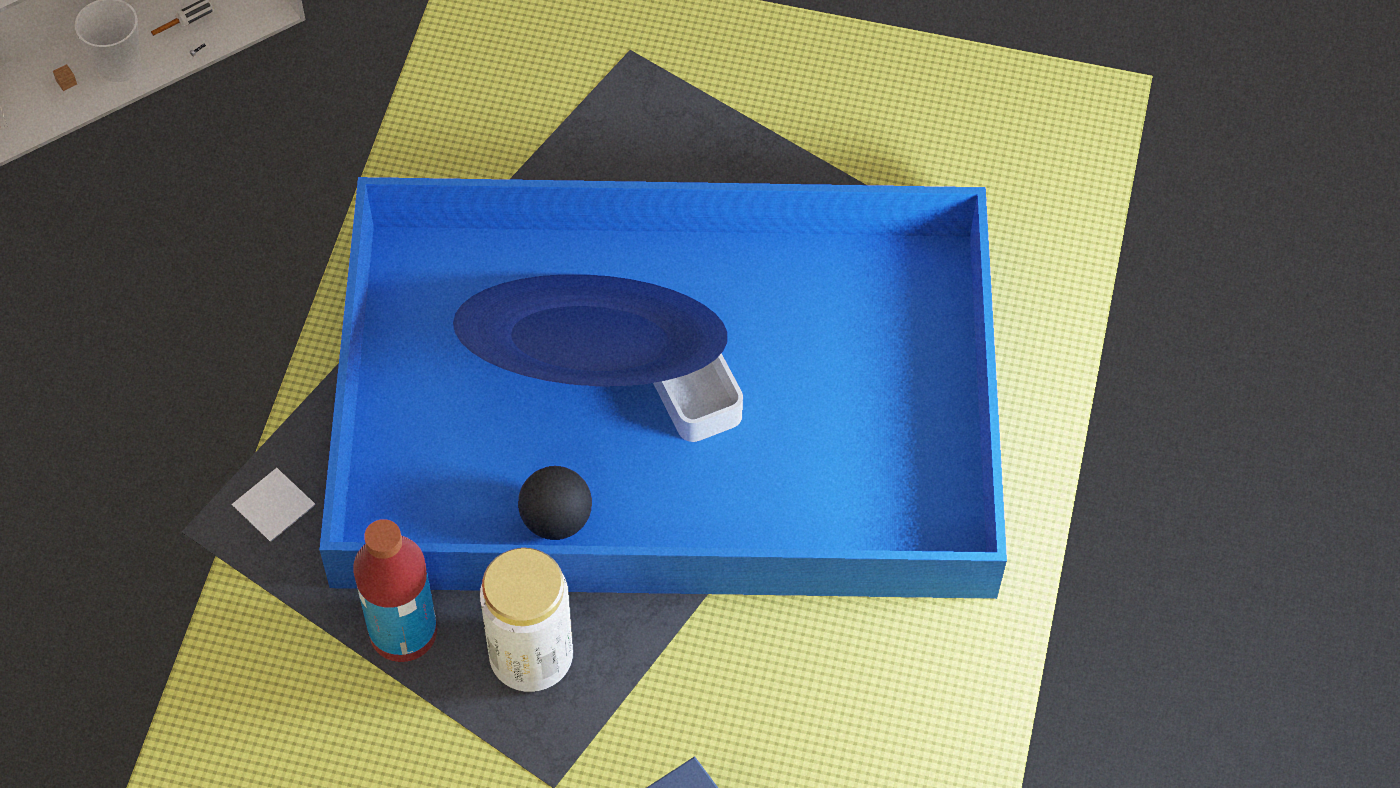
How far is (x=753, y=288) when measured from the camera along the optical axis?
7.792 ft

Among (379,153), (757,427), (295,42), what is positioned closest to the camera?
(757,427)

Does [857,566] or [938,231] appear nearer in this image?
[857,566]

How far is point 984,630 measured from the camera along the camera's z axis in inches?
86.42

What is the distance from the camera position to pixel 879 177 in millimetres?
2449

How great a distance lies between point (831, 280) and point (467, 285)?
35.2 cm

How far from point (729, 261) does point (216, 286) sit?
114.8cm

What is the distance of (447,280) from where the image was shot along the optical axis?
2.376 m

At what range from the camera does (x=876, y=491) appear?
7.421ft

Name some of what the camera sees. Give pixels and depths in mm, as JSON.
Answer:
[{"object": "bottle", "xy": [395, 593], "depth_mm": 2061}, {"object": "plate", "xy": [590, 330], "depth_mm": 2285}]

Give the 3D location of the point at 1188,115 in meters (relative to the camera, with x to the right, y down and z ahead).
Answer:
(0.691, -0.394, 3.479)

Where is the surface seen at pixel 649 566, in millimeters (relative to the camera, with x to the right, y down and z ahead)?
(-44, 152, 2164)

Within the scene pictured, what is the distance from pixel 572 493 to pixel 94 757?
105.2 cm

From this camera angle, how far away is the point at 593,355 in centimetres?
223.5

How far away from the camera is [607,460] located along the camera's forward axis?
2.276m

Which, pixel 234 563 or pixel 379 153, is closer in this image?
pixel 234 563

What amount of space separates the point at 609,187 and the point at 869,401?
0.321m

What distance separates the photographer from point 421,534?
2234 mm
